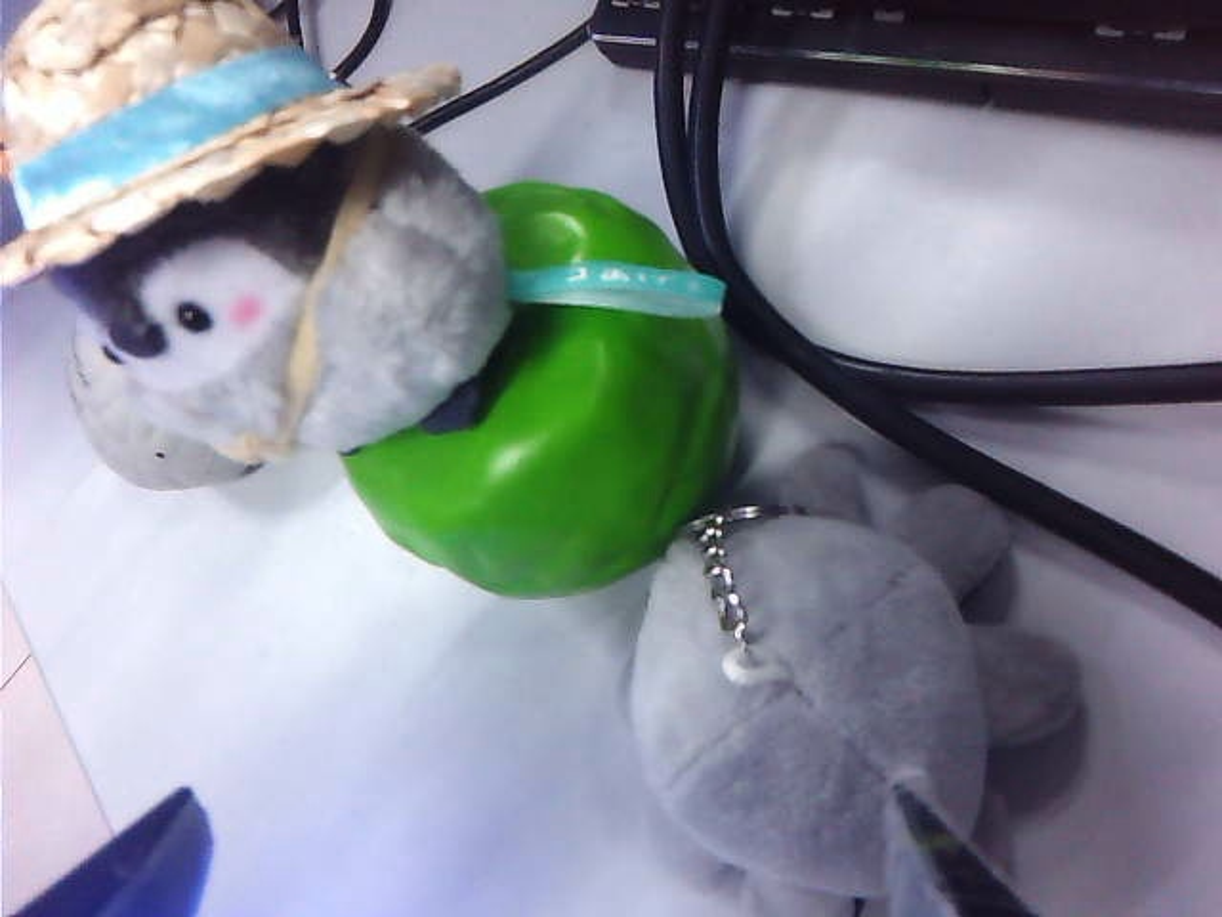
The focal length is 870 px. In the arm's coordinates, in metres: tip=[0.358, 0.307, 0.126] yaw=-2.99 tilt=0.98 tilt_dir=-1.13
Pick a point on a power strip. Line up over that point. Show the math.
Power strip: pixel (1148, 62)
Where the gripper would land: (667, 796)
Error right in the image ~ 0.088 m
Error up in the image ~ 0.130 m
Image right, in the arm's axes = (cos(yaw), sin(yaw)) = (cos(-2.99), sin(-2.99)) = (-0.989, -0.151)
Image up, in the arm's axes = (-sin(yaw), cos(yaw)) = (0.151, -0.989)
Move = error right * image right + error up * image up = 0.088 * (-0.989, -0.151) + 0.130 * (0.151, -0.989) = (-0.067, -0.142) m
New position = tip + move = (0.358, 0.307) + (-0.067, -0.142) = (0.291, 0.165) m
Length of the move = sqrt((-0.067)**2 + (-0.142)**2) = 0.157 m
Lined up already (within 0.02 m)? 0.157 >= 0.02, so no
